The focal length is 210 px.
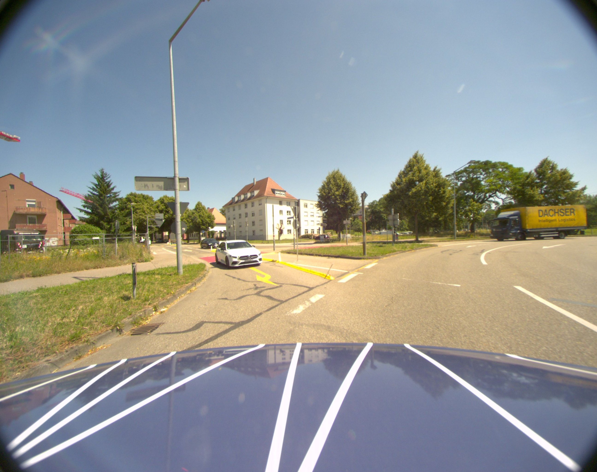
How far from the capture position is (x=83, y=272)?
10845mm

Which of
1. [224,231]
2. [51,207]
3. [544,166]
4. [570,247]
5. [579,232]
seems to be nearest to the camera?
[570,247]

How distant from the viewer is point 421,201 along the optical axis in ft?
85.1

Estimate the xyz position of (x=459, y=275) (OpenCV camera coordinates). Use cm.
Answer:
(524, 120, 687)

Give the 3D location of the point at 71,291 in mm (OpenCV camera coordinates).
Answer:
(-7451, 1727, 6830)

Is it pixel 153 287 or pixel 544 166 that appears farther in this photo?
pixel 544 166

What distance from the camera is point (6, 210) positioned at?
3387 cm

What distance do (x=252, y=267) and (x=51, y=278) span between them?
9091 millimetres

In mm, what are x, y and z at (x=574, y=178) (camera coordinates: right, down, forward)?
(36596, -7888, 27929)

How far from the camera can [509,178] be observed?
116ft

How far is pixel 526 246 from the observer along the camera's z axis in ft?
47.7

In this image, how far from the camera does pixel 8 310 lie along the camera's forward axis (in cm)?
516

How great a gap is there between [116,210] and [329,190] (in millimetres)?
52498

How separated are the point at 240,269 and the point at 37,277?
28.8 feet

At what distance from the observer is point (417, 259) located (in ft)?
36.1

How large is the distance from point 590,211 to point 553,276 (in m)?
29.1

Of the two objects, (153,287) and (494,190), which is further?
(494,190)

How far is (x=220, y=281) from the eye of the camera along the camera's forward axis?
8332mm

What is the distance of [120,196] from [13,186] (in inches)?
671

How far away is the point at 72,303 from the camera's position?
543 centimetres

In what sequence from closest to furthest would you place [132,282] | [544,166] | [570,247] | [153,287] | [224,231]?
[153,287] < [132,282] < [570,247] < [544,166] < [224,231]

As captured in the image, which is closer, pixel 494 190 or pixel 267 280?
pixel 267 280

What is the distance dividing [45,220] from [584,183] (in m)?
88.1
